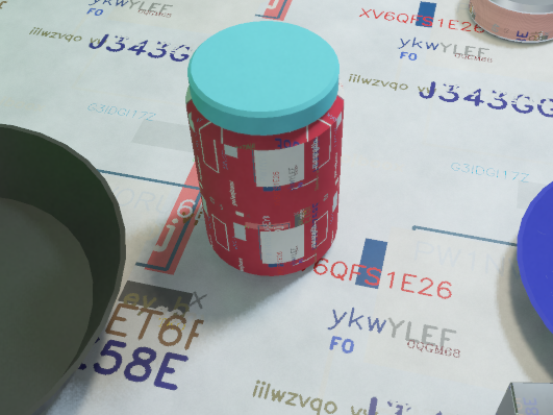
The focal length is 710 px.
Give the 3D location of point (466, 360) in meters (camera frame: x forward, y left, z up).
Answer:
(0.388, -0.104, -0.084)

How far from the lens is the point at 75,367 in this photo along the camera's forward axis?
13.49 inches

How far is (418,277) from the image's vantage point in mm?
425

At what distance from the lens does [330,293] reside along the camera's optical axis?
420 mm

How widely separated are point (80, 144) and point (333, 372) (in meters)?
0.25

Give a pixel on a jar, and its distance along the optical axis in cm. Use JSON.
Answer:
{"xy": [267, 144], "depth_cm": 34.4}

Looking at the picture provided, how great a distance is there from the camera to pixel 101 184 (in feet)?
1.39

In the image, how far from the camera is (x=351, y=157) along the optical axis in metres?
0.49

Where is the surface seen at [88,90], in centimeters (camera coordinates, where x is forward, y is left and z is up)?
(54.8, 14.3, 8.9)

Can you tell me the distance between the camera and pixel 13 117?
53.0 cm

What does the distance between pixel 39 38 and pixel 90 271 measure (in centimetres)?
25.4

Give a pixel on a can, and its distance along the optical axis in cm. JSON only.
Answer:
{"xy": [525, 4], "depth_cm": 54.7}

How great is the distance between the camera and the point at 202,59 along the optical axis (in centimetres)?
35.9

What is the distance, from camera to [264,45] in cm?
36.5
